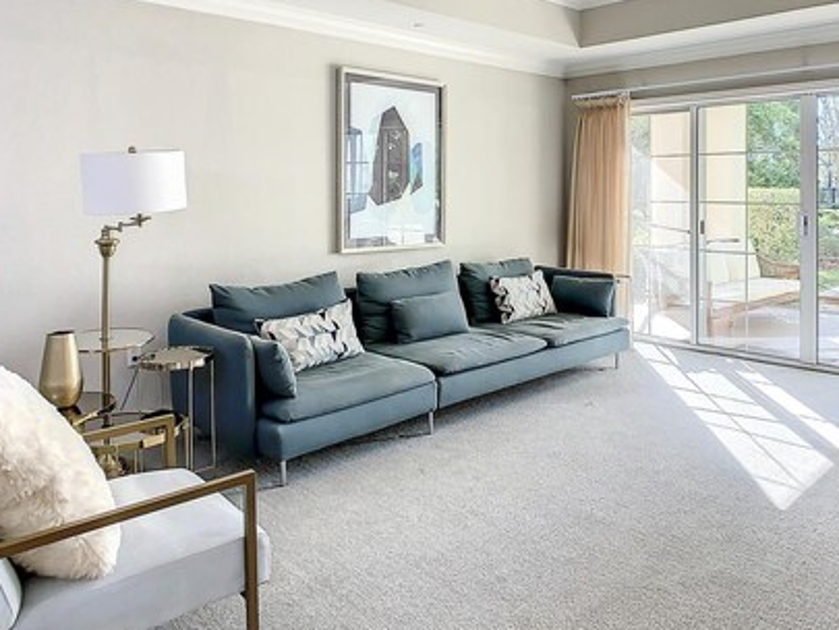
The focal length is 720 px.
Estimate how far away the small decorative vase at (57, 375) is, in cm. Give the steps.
Edge pixels: (70, 329), (58, 410)
True span: about 32.8 cm
Span in pixels = sqrt((70 - 58)^2 + (410 - 329)^2) = 82 px
Distance = focal length * true span / span in pixels = 720 * 32.8 / 82 = 288.0 cm
